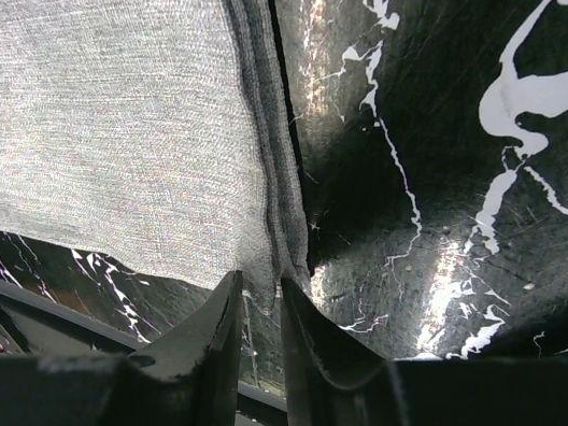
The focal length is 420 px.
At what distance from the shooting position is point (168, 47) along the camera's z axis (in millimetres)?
112

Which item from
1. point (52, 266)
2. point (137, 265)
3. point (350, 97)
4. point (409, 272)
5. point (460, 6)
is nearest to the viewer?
point (460, 6)

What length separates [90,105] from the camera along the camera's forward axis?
0.450 ft

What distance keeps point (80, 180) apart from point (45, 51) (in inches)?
2.06

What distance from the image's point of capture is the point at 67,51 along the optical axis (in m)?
0.127

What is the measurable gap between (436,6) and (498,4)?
0.011 metres

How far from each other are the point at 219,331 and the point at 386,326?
0.079m

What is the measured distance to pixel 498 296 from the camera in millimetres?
123

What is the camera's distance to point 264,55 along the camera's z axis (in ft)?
0.344

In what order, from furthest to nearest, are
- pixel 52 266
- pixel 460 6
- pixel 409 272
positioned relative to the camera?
1. pixel 52 266
2. pixel 409 272
3. pixel 460 6

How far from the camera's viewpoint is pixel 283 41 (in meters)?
0.103

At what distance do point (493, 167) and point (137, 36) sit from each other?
0.097 metres

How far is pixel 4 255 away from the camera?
266mm

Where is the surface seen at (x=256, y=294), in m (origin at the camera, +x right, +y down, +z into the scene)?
(-0.010, 0.030, 0.156)

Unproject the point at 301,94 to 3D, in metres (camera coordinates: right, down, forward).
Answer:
(0.004, -0.030, 0.109)

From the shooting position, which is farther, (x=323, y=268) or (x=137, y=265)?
(x=137, y=265)

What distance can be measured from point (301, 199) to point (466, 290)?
56mm

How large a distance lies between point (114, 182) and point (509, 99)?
0.129 metres

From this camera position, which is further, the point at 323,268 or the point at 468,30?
the point at 323,268

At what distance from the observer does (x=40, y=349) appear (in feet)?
1.201

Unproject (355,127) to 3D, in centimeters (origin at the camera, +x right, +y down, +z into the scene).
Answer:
(1.8, -2.2, 10.9)

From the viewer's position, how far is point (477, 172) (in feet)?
0.338

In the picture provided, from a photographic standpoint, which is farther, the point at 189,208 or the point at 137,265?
the point at 137,265
